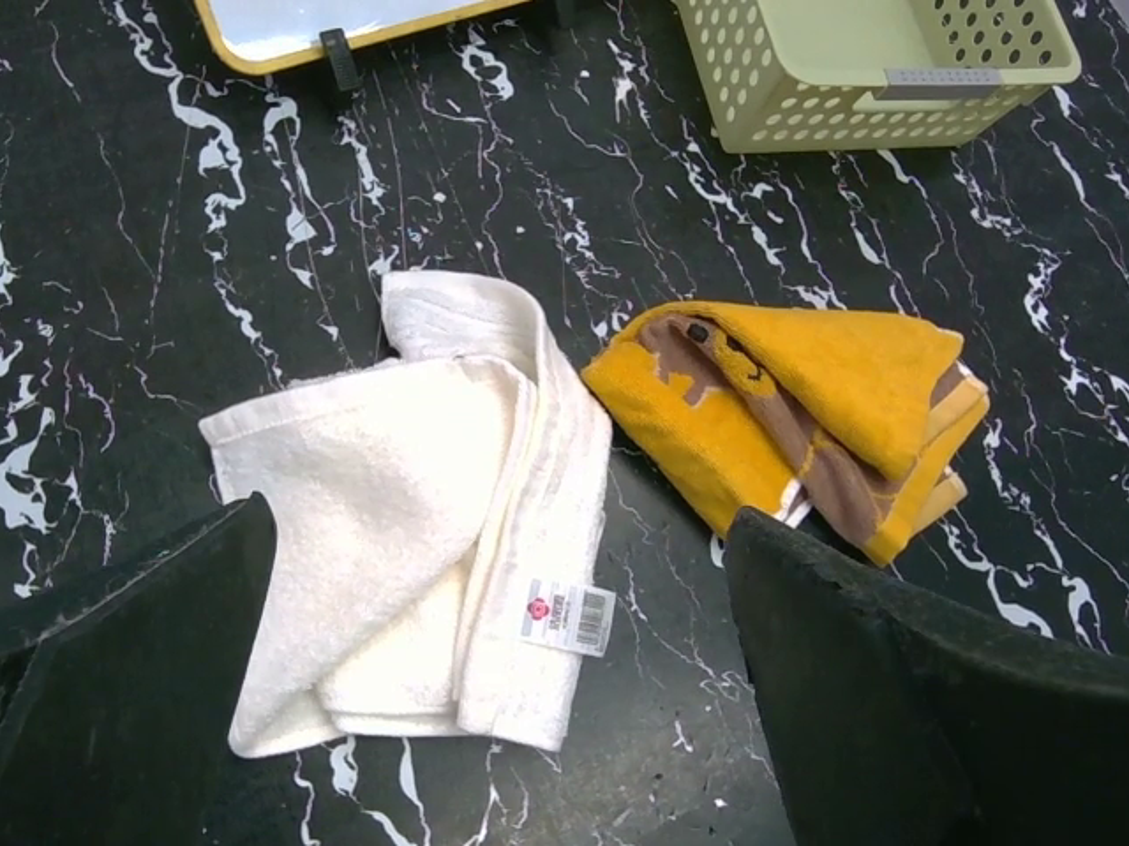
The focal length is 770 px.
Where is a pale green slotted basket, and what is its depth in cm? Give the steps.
Location: (833, 74)
Edges: (701, 76), (1076, 76)
Apparent span = 1076 - 701 = 375 px
True span: about 21.9 cm
Distance = focal length * true span / apparent span = 770 * 21.9 / 375 = 45.0 cm
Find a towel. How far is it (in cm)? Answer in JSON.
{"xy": [791, 406], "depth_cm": 40.7}
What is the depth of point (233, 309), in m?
0.387
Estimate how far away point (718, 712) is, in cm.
37.6
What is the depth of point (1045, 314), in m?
0.498
